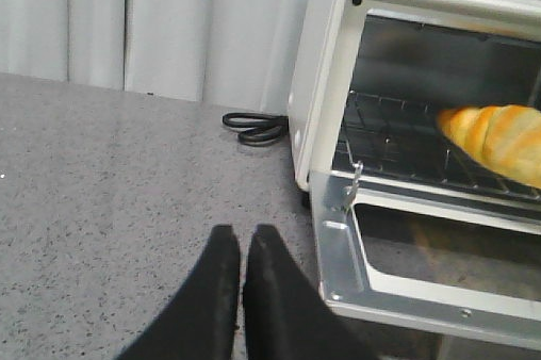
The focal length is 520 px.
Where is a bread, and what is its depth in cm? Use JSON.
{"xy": [512, 140], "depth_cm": 39.5}
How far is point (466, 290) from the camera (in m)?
0.325
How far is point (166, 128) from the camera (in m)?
0.591
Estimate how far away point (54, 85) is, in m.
0.666
